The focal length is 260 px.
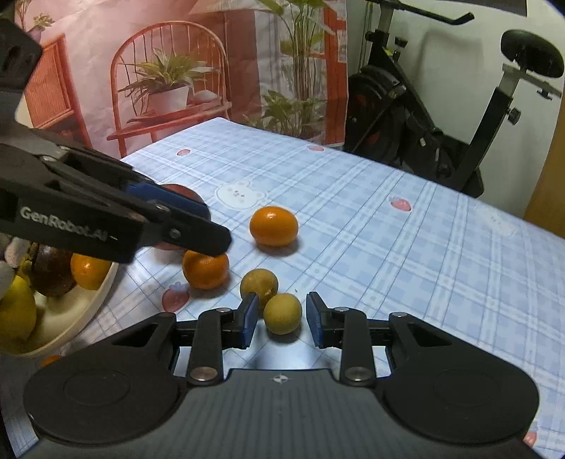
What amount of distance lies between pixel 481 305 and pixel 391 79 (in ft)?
3.287

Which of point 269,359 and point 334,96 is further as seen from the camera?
point 334,96

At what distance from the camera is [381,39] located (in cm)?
79.9

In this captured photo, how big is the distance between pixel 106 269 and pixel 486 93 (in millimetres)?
1263

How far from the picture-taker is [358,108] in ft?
3.539

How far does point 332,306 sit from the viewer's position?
182mm

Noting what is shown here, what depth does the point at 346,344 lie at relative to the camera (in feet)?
0.235

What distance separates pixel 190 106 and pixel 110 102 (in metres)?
0.288

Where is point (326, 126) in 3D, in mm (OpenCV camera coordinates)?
(194, -458, 1056)

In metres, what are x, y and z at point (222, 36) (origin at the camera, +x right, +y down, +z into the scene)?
(-0.194, -0.657, 0.688)

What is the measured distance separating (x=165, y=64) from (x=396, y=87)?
2.778ft

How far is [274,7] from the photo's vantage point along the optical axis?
0.673 metres

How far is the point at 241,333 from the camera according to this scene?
0.090 m

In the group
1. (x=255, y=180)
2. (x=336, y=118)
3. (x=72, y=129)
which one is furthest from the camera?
(x=336, y=118)

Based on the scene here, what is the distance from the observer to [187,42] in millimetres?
653

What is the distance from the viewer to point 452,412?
0.115ft

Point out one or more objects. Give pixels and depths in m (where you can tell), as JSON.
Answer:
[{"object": "small yellow-green fruit", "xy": [283, 314], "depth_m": 0.156}, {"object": "dark fruit", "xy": [53, 272]}, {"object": "cream bowl", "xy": [88, 307], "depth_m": 0.155}, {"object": "lemon", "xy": [14, 311]}, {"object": "orange", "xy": [88, 272], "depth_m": 0.167}]

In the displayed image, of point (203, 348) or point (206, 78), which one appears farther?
point (206, 78)
